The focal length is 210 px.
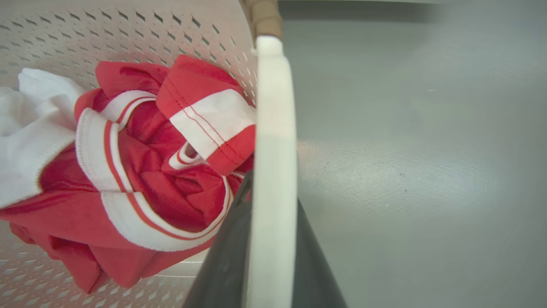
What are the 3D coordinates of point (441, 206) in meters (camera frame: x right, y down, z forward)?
(0.149, 0.033, 0.183)

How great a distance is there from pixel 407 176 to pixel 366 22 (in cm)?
15.4

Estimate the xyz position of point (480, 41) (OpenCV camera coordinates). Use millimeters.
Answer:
(186, -115, 178)

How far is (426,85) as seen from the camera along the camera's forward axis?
18.8 cm

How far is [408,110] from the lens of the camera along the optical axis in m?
0.192

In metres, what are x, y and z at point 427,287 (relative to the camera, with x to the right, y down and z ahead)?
(0.134, 0.102, 0.178)

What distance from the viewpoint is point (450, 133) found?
0.183 m

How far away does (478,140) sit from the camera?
0.178 m

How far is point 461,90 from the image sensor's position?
182 mm

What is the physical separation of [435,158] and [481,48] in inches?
4.23

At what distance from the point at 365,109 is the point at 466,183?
0.110 meters

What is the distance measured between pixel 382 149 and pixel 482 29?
13.9 centimetres

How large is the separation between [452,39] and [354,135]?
0.122m

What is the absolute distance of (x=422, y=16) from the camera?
0.621ft

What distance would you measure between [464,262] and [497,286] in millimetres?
34

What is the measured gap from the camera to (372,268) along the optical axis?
186 millimetres

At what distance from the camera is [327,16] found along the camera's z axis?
21.0 centimetres

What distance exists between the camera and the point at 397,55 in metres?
0.194
